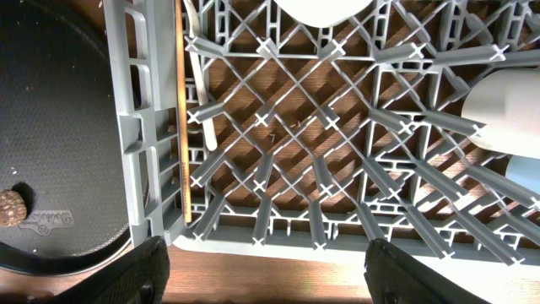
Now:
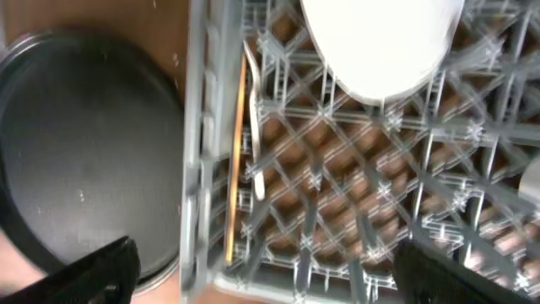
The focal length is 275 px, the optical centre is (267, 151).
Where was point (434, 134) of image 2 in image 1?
[384, 68]
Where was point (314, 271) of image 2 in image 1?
[275, 216]
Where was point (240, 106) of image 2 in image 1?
[180, 53]
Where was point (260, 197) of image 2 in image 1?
[211, 147]
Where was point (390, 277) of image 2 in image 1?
[348, 217]
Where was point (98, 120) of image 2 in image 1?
[15, 81]
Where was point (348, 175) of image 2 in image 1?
[302, 117]
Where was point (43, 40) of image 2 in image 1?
out of view
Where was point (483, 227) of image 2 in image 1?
[431, 159]
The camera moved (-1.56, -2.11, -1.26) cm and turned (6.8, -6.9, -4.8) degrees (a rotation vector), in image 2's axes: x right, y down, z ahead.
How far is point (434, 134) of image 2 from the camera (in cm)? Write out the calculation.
In image 1: (384, 68)
Lens distortion: small
With the camera's turn undone = (384, 68) rotated by (-6.8, 6.9, 4.8) degrees = (427, 110)
Parallax in y = 110 - 134 = -24 px
Pixels from centre = 110 - 151 = -41 px
Depth = (focal length * move down - pixels from centre * move ahead) / parallax = (275 * (-2.11) - (-41) * (-1.26)) / (-24) = (-580.25 - 51.66) / (-24) = -631.91 / (-24) = 26.3 cm
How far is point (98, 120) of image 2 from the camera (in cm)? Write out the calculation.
In image 1: (15, 81)
Lens distortion: small
With the camera's turn undone = (15, 81) rotated by (-6.8, 6.9, 4.8) degrees = (80, 103)
Parallax in x = 80 - 98 = -18 px
Pixels from centre = 80 - 267 = -187 px
Depth = (focal length * move right - pixels from centre * move ahead) / parallax = (275 * (-1.56) - (-187) * (-1.26)) / (-18) = (-429 - 235.62) / (-18) = -664.62 / (-18) = 36.9 cm
